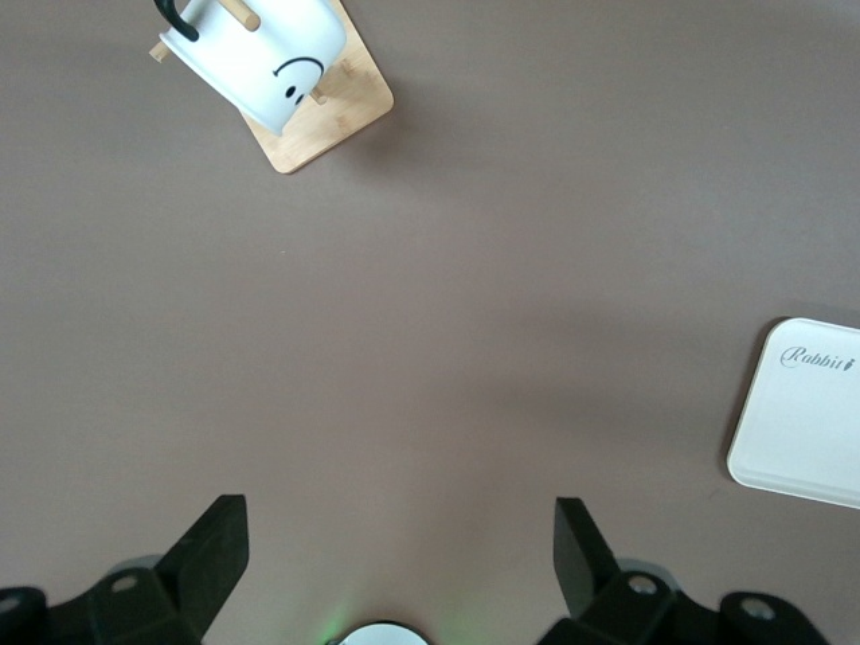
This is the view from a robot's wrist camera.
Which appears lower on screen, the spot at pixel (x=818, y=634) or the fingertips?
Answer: The spot at pixel (x=818, y=634).
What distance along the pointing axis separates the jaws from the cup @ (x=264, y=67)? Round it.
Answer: About 19 cm.
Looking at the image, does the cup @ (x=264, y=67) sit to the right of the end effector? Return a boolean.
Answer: false
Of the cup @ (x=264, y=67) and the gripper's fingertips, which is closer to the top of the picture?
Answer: The cup @ (x=264, y=67).
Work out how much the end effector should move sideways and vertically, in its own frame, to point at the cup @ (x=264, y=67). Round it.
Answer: Left: 10 cm; up: 21 cm.
